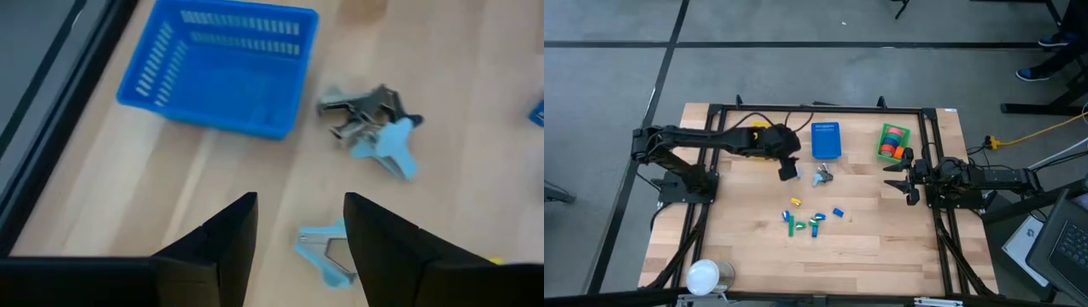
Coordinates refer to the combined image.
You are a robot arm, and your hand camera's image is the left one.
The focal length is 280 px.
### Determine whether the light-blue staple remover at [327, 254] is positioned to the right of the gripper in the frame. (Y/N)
Y

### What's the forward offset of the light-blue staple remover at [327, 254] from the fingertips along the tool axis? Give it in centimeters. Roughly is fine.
9

